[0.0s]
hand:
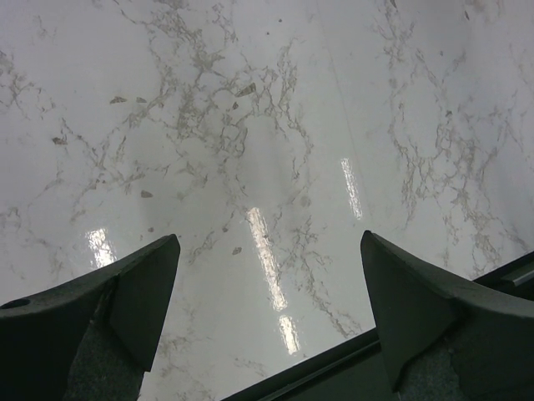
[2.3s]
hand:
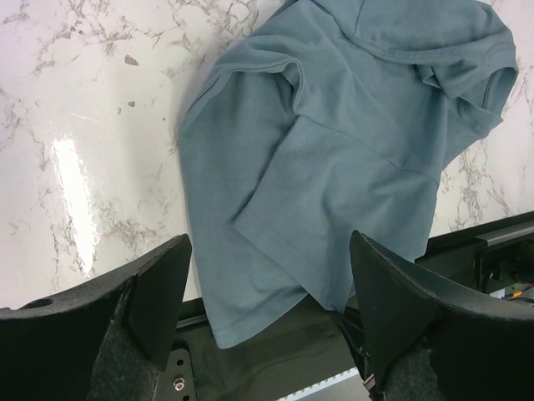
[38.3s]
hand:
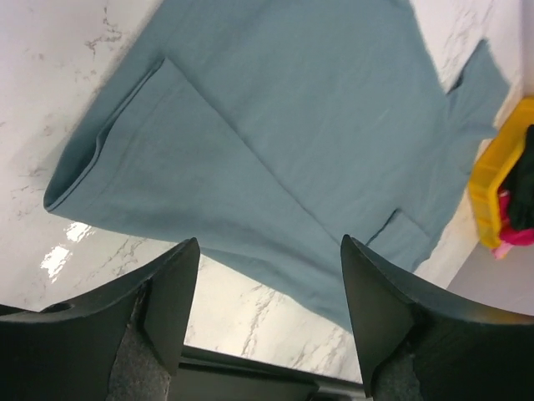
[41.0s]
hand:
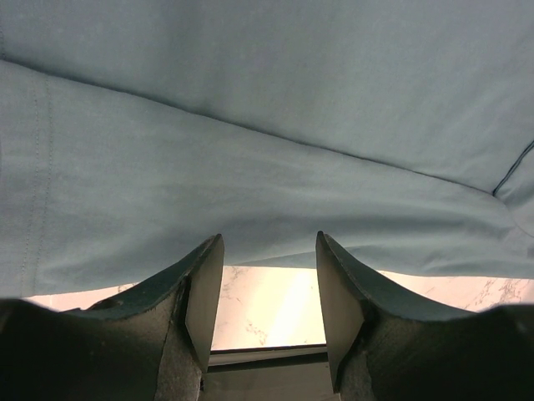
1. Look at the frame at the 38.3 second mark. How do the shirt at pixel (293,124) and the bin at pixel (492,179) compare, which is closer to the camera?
the shirt
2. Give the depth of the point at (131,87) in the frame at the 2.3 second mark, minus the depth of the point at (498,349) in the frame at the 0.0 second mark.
8.1 inches
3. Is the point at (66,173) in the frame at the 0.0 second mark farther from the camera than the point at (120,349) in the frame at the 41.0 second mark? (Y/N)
Y
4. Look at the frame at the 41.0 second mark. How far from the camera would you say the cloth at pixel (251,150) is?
approximately 8.9 inches
